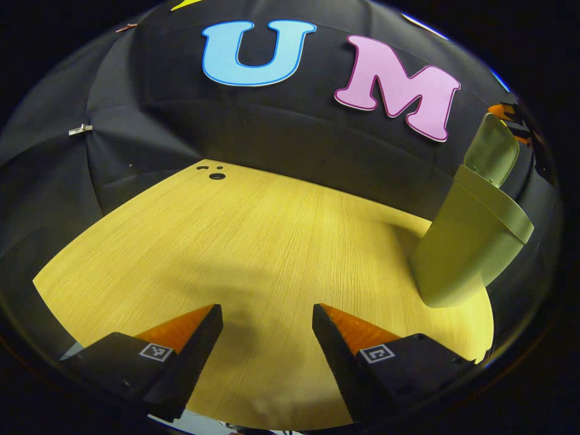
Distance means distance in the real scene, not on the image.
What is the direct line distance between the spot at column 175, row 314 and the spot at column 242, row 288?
112 mm
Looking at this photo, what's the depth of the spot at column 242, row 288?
269 mm
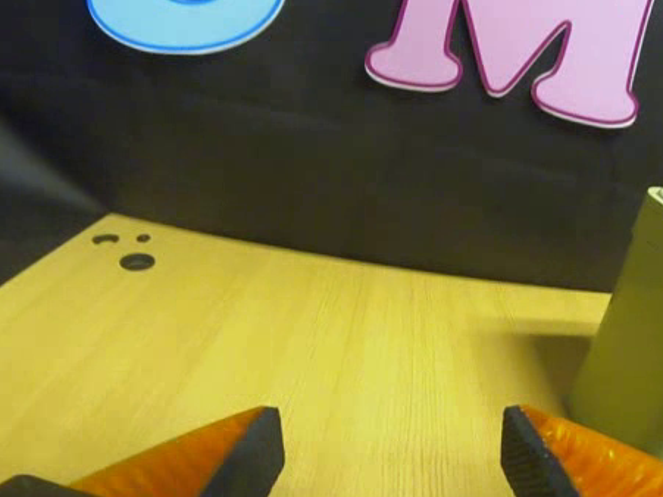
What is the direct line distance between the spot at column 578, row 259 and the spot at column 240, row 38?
604 mm
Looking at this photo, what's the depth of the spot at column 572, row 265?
657 mm
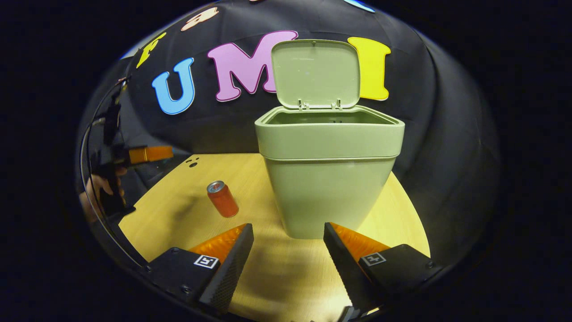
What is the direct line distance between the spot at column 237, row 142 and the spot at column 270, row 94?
329 mm
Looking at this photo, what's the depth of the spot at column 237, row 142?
676 mm
